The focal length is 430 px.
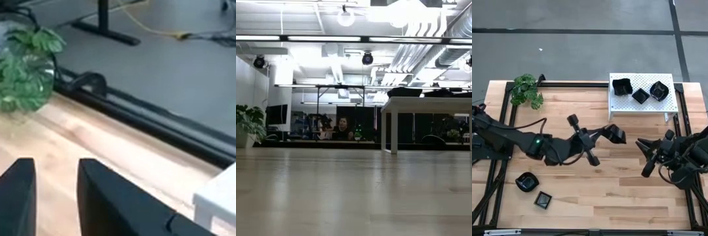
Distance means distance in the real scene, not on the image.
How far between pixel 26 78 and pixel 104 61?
2405 mm

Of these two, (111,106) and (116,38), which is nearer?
(111,106)

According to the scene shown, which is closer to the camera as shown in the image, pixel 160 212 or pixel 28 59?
pixel 160 212

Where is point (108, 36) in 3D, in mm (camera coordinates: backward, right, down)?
(-3491, -83, -649)

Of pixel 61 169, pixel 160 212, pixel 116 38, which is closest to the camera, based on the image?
pixel 160 212

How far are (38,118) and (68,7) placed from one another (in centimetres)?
352.4

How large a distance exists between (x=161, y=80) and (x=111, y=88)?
1.088 feet

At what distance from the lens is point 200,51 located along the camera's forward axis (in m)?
3.242

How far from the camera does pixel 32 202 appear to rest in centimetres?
8.4

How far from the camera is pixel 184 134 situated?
67.2cm

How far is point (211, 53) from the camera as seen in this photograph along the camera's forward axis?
125.70 inches

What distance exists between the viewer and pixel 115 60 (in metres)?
3.102

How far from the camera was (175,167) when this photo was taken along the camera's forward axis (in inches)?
24.53

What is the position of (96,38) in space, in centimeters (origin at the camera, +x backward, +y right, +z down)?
(-347.1, -17.6, -63.8)

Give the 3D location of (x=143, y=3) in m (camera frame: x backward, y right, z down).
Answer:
(-4.216, 0.226, -1.091)

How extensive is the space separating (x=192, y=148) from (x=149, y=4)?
369.1 cm

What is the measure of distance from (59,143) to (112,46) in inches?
107.40

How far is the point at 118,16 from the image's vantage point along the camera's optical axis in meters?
3.887

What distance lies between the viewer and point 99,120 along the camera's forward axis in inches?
28.70

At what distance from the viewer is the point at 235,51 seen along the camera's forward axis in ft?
10.626

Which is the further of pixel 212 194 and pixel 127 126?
pixel 127 126

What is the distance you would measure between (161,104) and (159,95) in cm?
11.3

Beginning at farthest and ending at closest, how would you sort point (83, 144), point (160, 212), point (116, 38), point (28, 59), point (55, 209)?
point (116, 38) > point (28, 59) > point (83, 144) > point (55, 209) > point (160, 212)
